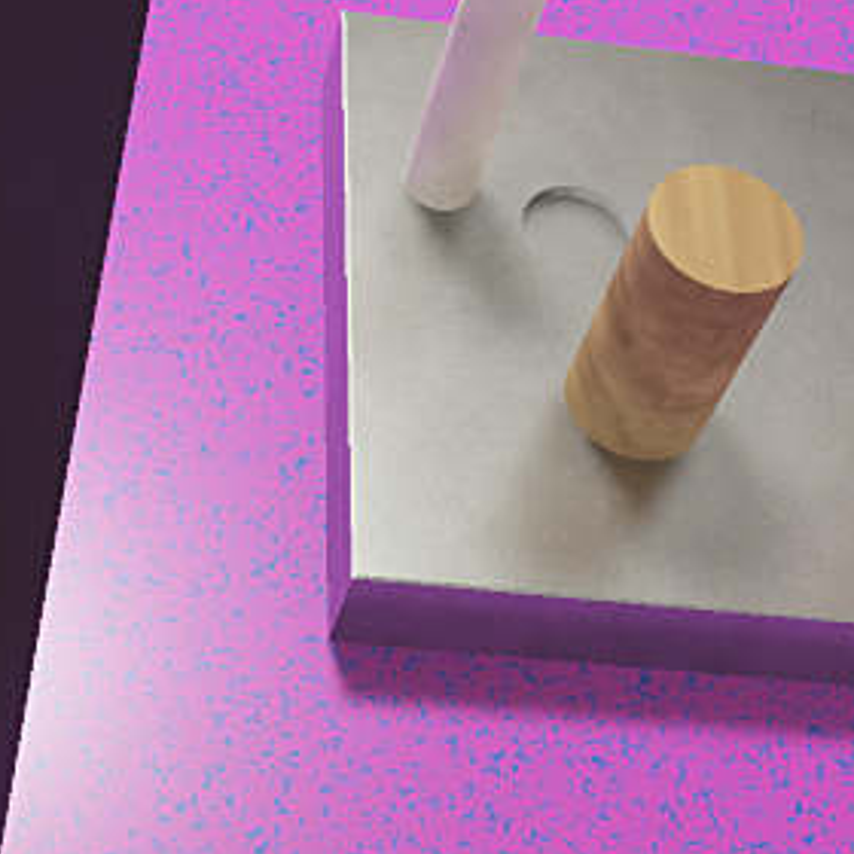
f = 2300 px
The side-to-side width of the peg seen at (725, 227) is 2.5 centimetres.
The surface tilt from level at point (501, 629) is 90 deg.
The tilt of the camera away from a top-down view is 36 deg.
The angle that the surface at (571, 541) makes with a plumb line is 90 deg.
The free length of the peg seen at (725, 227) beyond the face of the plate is 4.8 centimetres.
